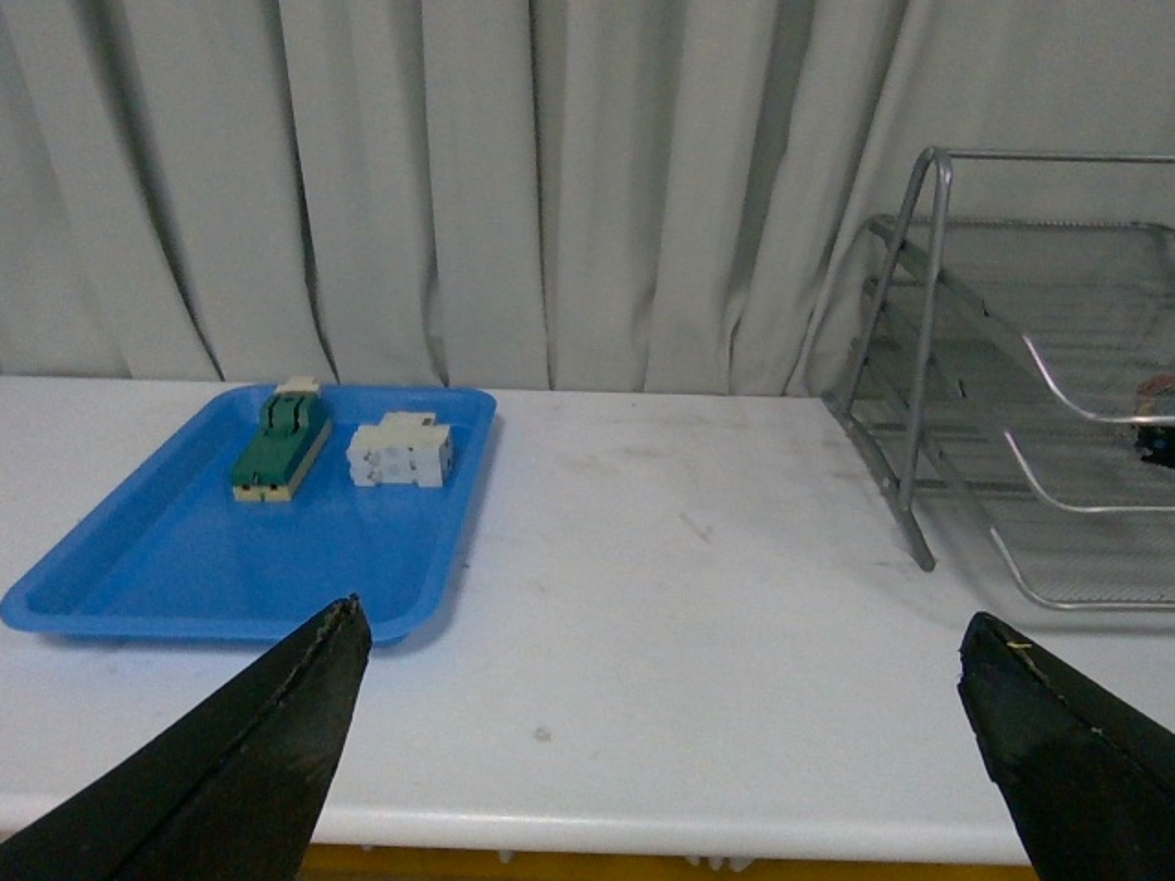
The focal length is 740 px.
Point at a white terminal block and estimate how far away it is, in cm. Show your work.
Location: (401, 454)
Edges: (347, 449), (452, 449)
Size in the image = 452 - 347 = 105 px
True size ≈ 8.4 cm
Depth = focal length · true size / size in the image = 740 · 8.4 / 105 = 59.2 cm
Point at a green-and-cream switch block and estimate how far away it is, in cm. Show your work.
Location: (281, 446)
Edges: (257, 431), (314, 460)
Size in the image = √((314 - 257)² + (460 - 431)²) = 64 px
True size ≈ 5.4 cm
Depth = focal length · true size / size in the image = 740 · 5.4 / 64 = 62.4 cm
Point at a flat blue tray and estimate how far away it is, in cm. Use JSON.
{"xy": [129, 571], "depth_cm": 51.0}
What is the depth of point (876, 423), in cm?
69.9
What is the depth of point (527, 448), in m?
0.663
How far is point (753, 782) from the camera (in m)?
0.377
